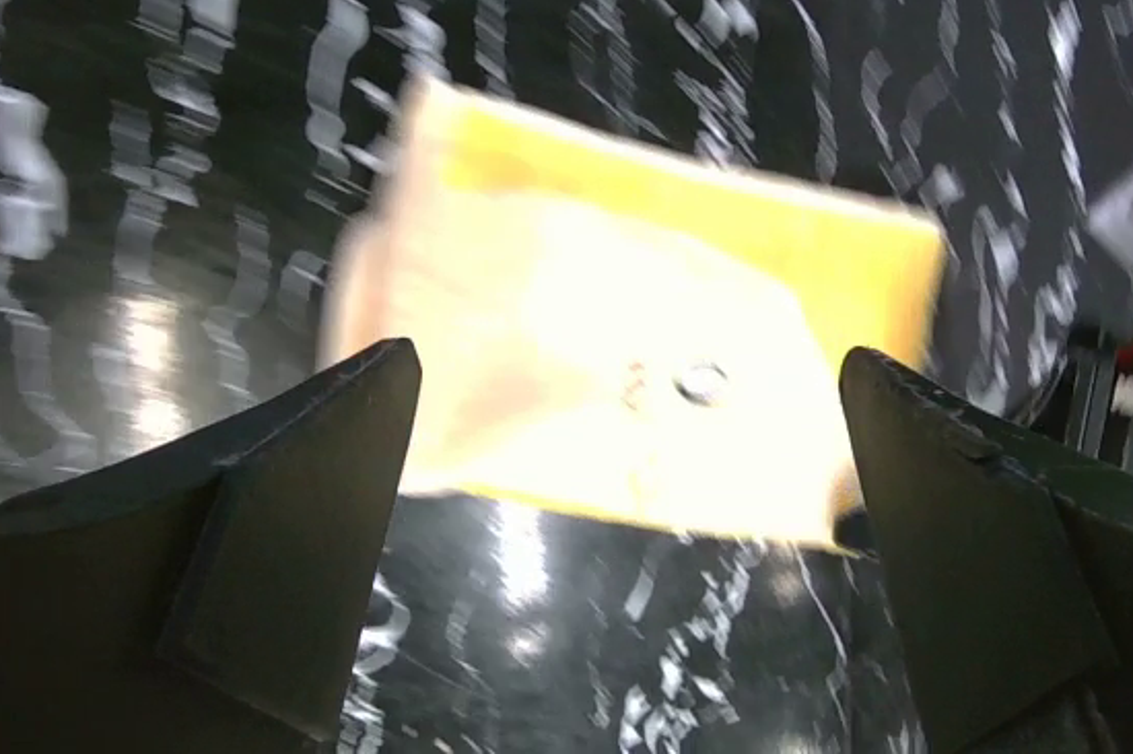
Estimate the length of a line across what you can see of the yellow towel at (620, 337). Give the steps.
True span ~ 14.0 cm
Edges: (574, 511), (669, 154)
Span in the image = sqrt((669 - 574)**2 + (511 - 154)**2) = 369 px
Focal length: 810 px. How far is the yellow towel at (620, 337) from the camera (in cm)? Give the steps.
Distance from the camera = focal length * true span / span in the image = 810 * 14.0 / 369 = 30.7 cm
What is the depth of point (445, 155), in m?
0.283
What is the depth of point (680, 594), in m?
0.331
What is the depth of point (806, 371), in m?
0.317
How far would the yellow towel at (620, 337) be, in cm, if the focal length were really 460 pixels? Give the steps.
Distance from the camera = focal length * true span / span in the image = 460 * 14.0 / 369 = 17.5 cm
